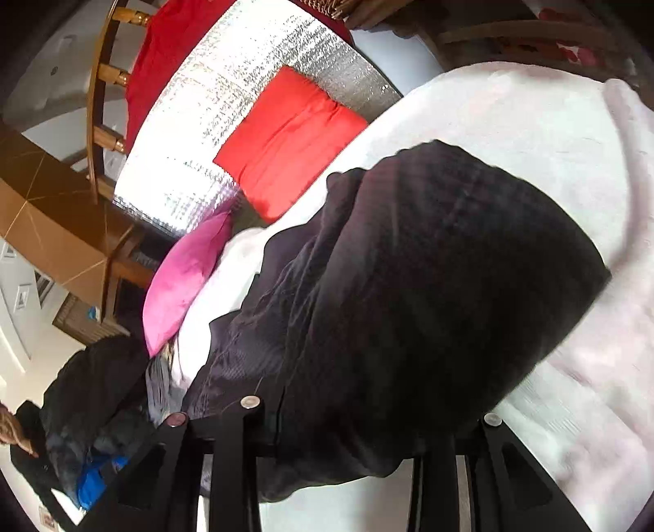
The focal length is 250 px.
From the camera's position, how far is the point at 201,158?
2.273 ft

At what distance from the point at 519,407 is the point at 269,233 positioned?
0.54 meters

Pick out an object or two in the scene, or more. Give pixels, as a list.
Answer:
- dark garment (409,287)

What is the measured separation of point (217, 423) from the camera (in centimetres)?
6.9

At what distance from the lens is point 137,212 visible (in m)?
0.74

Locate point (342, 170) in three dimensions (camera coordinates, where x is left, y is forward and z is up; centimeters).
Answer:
(-2.3, 42.7, 21.7)

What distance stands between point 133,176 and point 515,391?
1.09m

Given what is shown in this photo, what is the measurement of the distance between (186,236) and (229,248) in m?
0.17

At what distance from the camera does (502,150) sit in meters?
0.17

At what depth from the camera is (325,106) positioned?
513mm

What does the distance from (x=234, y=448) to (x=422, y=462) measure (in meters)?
0.05

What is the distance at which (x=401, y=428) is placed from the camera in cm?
7.2

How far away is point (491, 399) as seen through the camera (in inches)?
2.58

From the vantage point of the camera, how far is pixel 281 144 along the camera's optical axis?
57.8cm

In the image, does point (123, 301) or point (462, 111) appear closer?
point (462, 111)

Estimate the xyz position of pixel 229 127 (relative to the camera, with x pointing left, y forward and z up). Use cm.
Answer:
(32.4, 64.3, 51.6)

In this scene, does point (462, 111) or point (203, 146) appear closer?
point (462, 111)

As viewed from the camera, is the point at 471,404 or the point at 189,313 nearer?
the point at 471,404
